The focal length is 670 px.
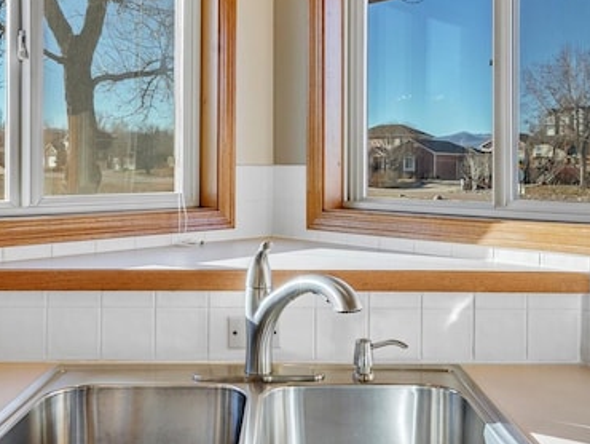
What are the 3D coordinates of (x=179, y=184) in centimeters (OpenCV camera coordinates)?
(-40, -13, 232)

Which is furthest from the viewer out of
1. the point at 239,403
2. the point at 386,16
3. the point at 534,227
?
the point at 386,16

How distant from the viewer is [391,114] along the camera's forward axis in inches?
89.3

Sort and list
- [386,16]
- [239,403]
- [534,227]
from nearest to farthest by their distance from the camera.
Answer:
[239,403]
[534,227]
[386,16]

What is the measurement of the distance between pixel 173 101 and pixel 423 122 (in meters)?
0.85

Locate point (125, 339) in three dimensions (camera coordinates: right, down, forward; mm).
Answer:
(-402, 275, 1626)

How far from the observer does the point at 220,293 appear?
1.64 m

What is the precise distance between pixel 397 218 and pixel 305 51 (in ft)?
2.30

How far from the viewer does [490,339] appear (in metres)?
1.63

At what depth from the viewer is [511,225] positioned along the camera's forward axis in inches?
71.2

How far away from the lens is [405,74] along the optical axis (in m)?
2.21

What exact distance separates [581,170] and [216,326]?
1.03 m

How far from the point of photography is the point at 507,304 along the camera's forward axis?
64.3 inches

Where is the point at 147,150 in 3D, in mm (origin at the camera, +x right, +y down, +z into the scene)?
(-490, -238, 2233)

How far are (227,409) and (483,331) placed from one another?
2.07 ft

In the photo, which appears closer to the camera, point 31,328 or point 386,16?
point 31,328

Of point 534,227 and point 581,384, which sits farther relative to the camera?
point 534,227

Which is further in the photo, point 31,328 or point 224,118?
point 224,118

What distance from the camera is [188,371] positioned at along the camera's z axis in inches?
61.7

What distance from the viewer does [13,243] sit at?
1.78 metres

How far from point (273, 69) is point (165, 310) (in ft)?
3.81

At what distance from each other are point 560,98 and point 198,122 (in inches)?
47.1

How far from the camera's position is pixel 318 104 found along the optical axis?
2.32 metres
